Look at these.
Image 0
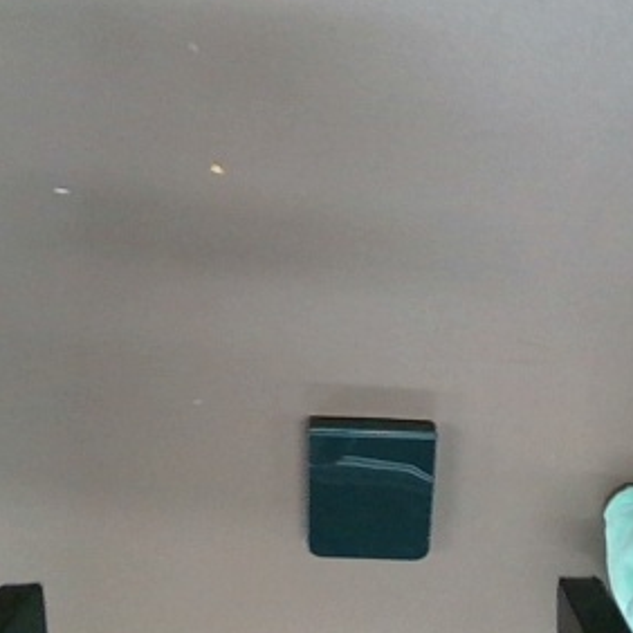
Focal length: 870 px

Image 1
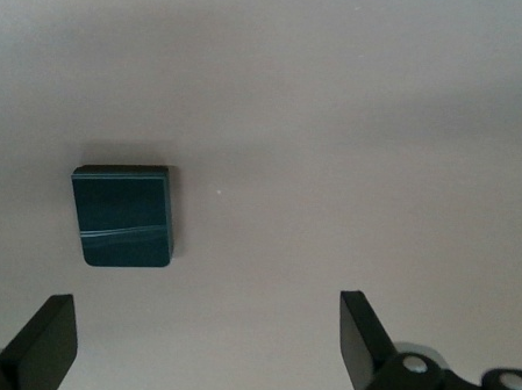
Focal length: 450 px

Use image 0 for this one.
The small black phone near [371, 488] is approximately 72 millimeters in width.
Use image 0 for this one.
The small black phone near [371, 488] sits 490 millimeters from the camera.
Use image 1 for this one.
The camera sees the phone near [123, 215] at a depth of 340 millimeters.
